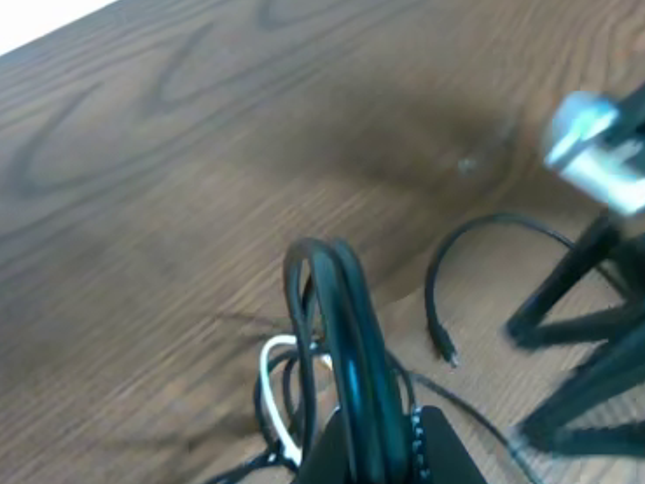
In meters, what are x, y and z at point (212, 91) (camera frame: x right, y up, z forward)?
(-0.086, 0.120, 0.463)

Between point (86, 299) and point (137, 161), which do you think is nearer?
point (86, 299)

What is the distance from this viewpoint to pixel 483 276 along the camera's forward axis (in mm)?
417

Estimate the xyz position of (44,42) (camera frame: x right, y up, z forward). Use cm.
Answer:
(-21.3, 15.5, 46.4)

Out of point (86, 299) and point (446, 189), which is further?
point (446, 189)

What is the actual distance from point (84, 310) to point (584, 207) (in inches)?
15.19

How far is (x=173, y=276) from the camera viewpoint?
39.0 centimetres

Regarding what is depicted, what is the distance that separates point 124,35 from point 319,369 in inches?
12.31

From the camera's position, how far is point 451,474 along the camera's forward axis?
0.07 metres

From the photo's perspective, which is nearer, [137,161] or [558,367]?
[558,367]

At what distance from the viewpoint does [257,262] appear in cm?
40.1

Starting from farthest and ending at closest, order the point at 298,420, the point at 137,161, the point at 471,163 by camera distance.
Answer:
1. the point at 471,163
2. the point at 137,161
3. the point at 298,420

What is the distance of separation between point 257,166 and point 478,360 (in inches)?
8.48

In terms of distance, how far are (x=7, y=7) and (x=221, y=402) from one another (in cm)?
32.1

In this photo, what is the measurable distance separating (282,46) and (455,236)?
22.3cm

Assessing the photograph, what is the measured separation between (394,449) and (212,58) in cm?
45.3

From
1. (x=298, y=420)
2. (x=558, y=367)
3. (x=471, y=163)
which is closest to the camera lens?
(x=298, y=420)

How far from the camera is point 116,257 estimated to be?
392mm

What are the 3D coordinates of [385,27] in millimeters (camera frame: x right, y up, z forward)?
(59, 200, 523)

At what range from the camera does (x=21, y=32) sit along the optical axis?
45.4cm

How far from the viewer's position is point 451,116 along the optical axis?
0.48 meters

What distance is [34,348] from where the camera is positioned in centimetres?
36.0

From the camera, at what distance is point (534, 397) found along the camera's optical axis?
38.0 centimetres
